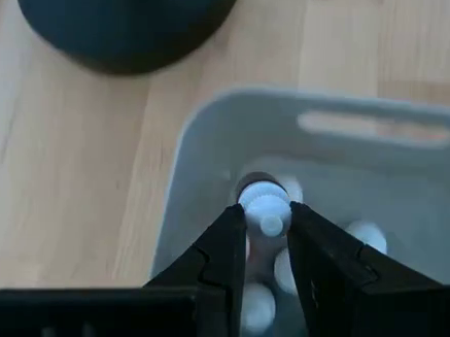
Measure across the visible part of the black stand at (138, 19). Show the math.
Actual span ≈ 12.1 cm
Opposite edges: (27, 19), (223, 19)
Span in the image = 223 - 27 = 196 px
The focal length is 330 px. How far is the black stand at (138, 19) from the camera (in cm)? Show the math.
Depth = focal length × actual span / span in the image = 330 × 12.1 / 196 = 20.4 cm
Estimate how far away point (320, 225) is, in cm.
8.6
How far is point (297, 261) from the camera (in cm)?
9.2
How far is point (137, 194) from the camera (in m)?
0.197
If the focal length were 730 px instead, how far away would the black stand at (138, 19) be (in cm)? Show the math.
Depth = focal length × actual span / span in the image = 730 × 12.1 / 196 = 45.1 cm
